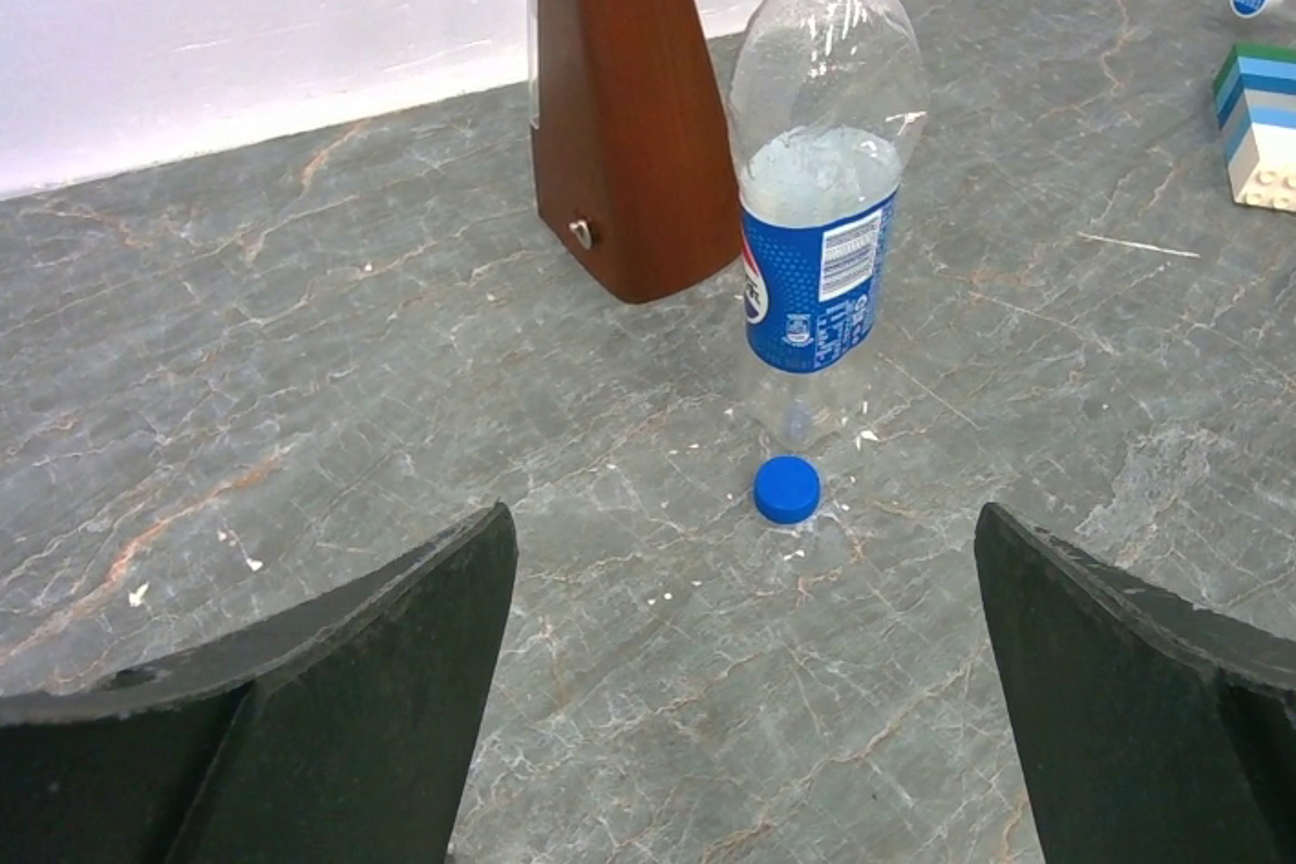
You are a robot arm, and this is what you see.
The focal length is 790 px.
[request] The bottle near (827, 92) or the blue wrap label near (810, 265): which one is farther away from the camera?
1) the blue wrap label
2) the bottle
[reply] 1
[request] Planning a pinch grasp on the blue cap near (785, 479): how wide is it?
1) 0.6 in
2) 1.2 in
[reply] 2
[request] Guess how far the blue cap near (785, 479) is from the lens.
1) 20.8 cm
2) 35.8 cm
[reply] 2
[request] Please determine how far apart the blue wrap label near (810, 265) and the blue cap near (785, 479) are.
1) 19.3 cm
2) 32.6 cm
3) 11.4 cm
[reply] 3
